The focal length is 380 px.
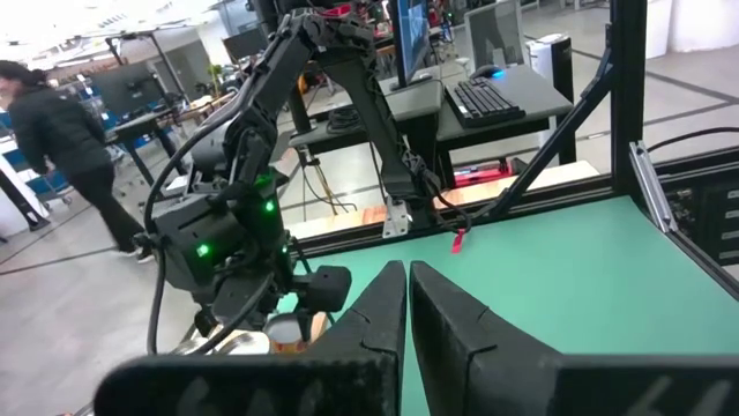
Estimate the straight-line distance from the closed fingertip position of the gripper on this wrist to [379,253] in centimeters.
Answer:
62.8

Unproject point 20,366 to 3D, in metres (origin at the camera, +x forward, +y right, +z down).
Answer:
(2.381, -2.263, 0.996)

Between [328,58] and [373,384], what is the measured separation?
0.537m

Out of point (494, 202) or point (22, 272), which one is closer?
point (494, 202)

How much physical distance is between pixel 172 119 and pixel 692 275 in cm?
486.0

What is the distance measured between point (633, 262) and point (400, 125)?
2.229 feet

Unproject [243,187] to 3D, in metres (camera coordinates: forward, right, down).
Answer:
(0.355, -0.123, -0.023)

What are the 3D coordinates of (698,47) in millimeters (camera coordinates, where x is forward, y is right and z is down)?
(3547, 3116, -1568)

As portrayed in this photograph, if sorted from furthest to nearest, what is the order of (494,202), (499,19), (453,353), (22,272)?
(22,272) > (499,19) > (494,202) > (453,353)

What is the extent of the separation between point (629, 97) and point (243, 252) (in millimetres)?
614

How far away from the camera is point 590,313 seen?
48.0 cm

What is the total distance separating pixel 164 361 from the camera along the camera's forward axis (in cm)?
3.5

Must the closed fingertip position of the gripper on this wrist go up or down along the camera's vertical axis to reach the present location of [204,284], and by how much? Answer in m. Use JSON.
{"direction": "down", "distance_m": 0.050}

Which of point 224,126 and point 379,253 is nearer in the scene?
point 224,126

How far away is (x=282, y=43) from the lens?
0.424 metres

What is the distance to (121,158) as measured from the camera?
203.91 inches

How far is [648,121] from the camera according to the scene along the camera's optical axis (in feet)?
9.111

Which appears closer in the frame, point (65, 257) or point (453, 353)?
point (453, 353)

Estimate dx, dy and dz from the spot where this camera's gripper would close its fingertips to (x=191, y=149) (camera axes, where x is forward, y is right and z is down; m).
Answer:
(0.269, -0.195, -0.082)

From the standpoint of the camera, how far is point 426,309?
0.081m

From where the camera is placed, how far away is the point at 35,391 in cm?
213.2

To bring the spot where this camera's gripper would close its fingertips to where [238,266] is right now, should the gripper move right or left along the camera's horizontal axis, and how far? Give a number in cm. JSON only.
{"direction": "left", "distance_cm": 14.8}

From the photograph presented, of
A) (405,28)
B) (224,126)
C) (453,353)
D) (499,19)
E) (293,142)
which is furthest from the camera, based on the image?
(499,19)

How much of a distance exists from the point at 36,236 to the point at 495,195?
20.110ft

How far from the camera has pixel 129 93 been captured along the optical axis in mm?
3931

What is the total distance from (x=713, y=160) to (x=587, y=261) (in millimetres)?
344

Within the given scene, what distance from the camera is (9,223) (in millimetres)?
4740
